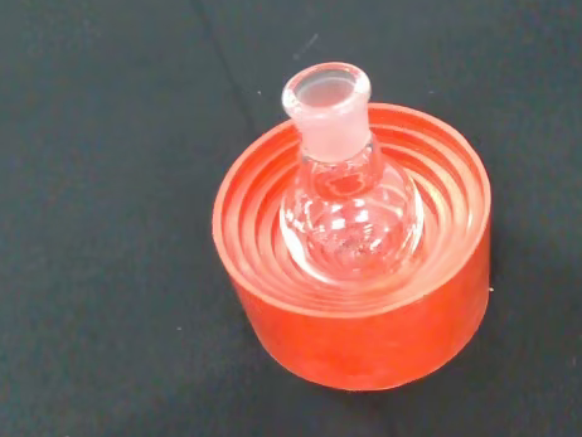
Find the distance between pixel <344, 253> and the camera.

10.1 inches

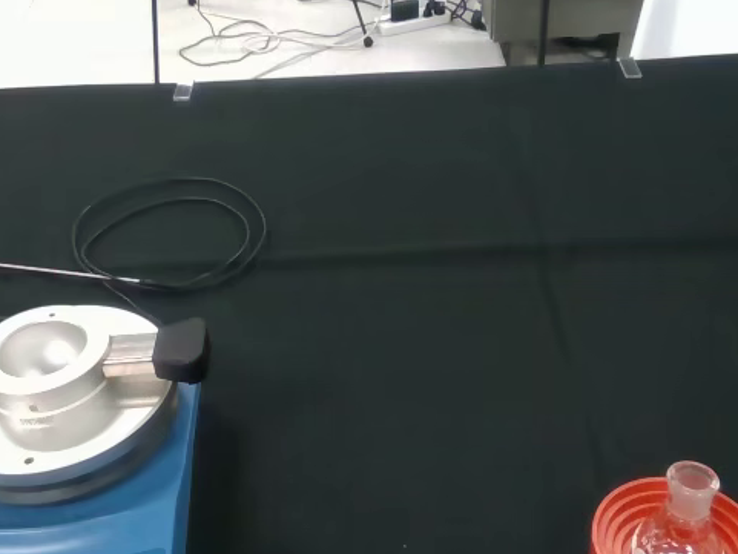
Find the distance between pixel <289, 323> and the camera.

29.2 inches

